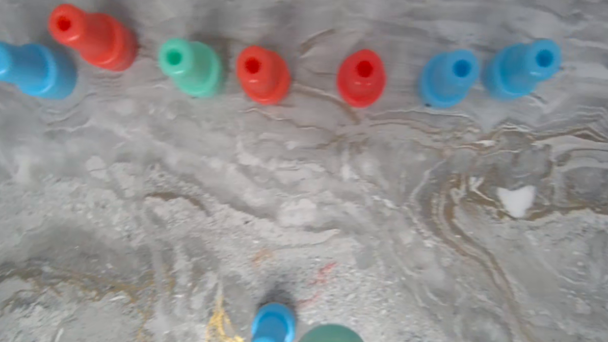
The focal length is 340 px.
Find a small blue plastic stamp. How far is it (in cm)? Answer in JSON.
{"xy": [37, 68], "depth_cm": 17.8}
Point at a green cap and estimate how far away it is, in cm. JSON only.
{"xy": [190, 64], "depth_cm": 16.3}
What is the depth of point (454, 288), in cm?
20.9
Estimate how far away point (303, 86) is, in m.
0.198
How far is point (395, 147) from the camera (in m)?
0.201
